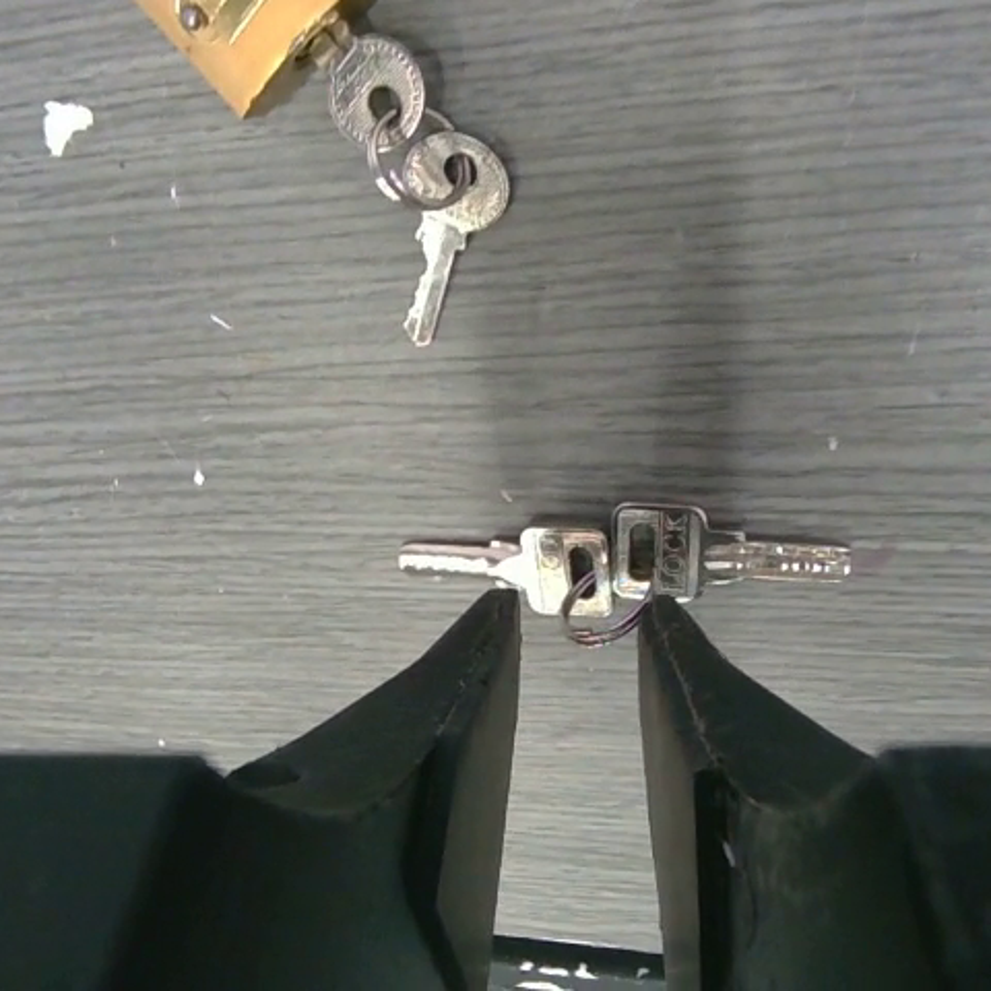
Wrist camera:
If a crop mistakenly cut the brass padlock out of the photo, which half was removed, right or left?
Answer: Left
Were the brass padlock exchanged with an item placed at the very middle of the picture, in which direction, right or left, would the brass padlock be carried?
Answer: Right
